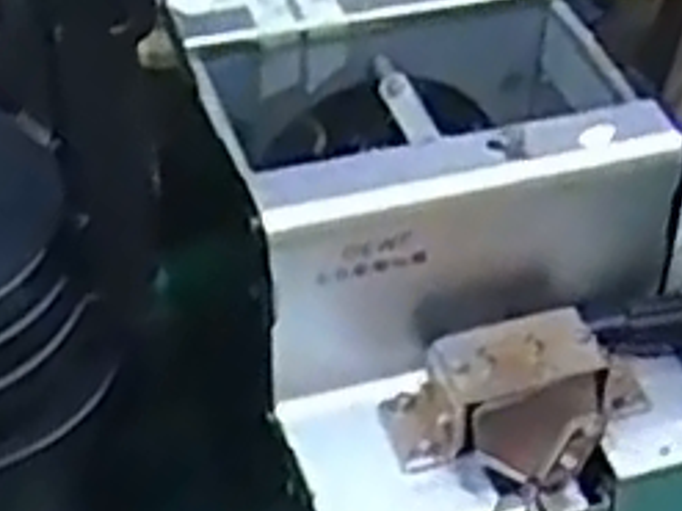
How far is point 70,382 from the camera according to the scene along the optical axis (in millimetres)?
433

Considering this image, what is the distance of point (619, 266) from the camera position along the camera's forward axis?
45.5 cm

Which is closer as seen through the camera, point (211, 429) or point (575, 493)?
point (575, 493)

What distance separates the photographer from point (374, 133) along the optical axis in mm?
492

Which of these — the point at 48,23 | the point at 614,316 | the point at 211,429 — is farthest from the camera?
the point at 211,429

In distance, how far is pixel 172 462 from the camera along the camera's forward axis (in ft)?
1.68

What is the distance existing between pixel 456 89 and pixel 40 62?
13.9cm

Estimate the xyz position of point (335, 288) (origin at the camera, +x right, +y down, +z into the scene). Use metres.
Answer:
(-0.001, 0.009, 0.416)

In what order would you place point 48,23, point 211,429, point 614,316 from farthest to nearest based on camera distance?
point 211,429 → point 614,316 → point 48,23

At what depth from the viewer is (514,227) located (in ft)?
1.42

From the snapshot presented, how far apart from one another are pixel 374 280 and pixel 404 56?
9.2 cm

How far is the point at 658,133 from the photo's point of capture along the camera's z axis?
0.43 metres

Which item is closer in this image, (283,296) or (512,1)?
(283,296)

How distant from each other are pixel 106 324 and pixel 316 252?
66 millimetres

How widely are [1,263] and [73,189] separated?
27mm

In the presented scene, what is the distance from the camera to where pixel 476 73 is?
493 millimetres

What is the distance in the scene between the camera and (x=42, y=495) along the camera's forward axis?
1.562 feet

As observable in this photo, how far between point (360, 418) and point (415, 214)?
0.205 feet

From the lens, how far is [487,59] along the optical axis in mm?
490

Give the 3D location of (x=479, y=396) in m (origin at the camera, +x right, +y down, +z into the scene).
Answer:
(0.037, 0.038, 0.414)

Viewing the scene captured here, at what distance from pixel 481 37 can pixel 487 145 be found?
0.07m

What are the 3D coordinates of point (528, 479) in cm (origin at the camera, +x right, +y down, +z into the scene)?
(5.2, 6.2, 42.3)

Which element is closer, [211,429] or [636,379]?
[636,379]
